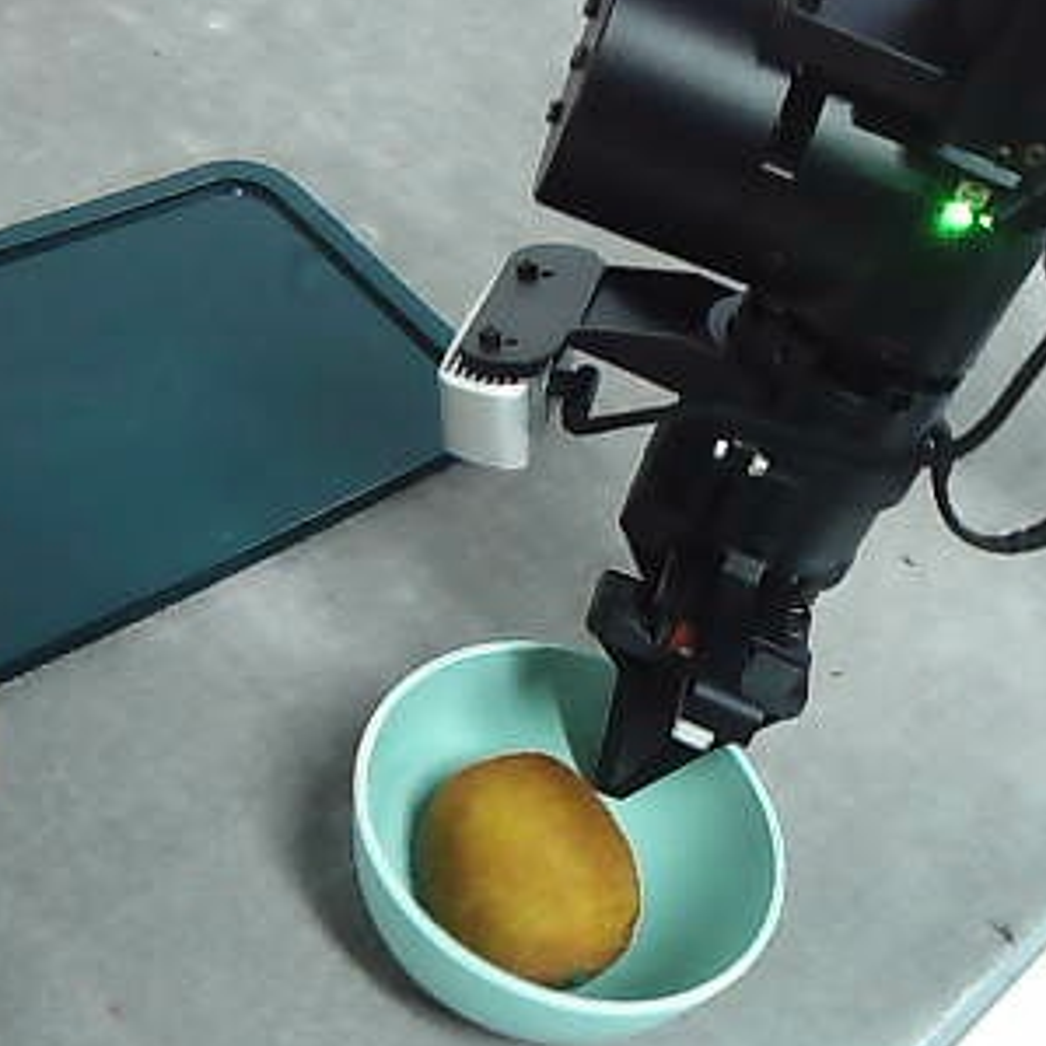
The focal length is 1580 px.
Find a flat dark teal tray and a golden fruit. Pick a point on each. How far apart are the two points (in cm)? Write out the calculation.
Flat dark teal tray: pixel (82, 390), depth ≈ 54.0 cm
Golden fruit: pixel (529, 865), depth ≈ 42.1 cm
Offset across the image ≈ 21.4 cm
Depth offset = 54.0 - 42.1 = 11.9 cm
Total distance = √(offset across the image² + depth offset²) = √(21.4² + 11.9²) = 24.5 cm
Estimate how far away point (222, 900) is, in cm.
44.4
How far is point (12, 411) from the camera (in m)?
0.53
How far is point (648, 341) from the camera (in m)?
0.38
